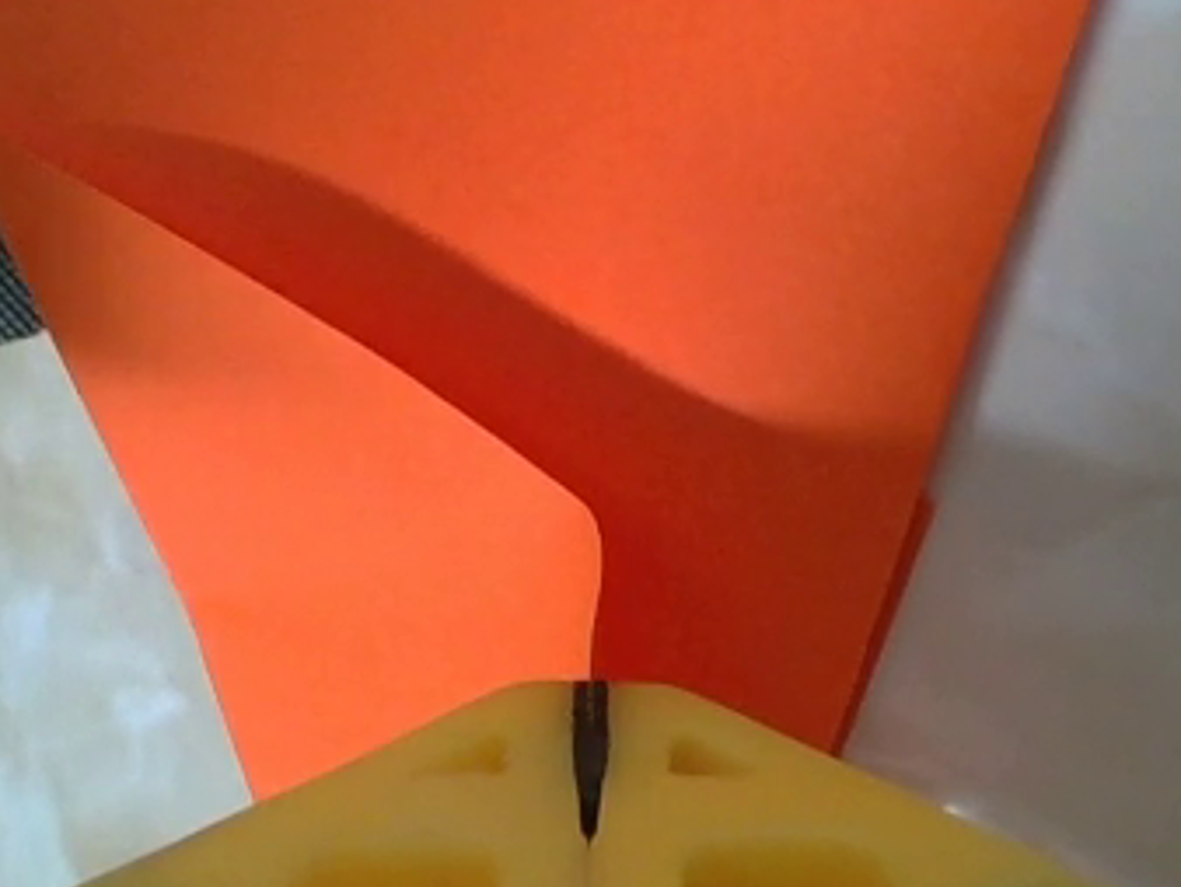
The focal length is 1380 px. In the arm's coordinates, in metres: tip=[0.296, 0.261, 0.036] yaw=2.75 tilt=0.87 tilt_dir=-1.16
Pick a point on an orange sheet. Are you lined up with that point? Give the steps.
Orange sheet: at (522, 43)
Spot straight below the gripper: (781, 701)
Gap right in the image ≈ -0.025 m
Gap up in the image ≈ 0.058 m
Image right, in the arm's axes = (cos(yaw), sin(yaw)) = (cos(2.75), sin(2.75)) = (-0.924, 0.382)
Image up, in the arm's axes = (-sin(yaw), cos(yaw)) = (-0.382, -0.924)
Move = gap right · image right + gap up · image up = -0.025 · (-0.924, 0.382) + 0.058 · (-0.382, -0.924) = (0.001, -0.063) m
Target = tip + move = (0.296, 0.261) + (0.001, -0.063) = (0.297, 0.198) m
Distance to move = √(0.001² + (-0.063)²) = 0.063 m
Lined up (within 0.02 m)? 0.063 ≥ 0.02, so no
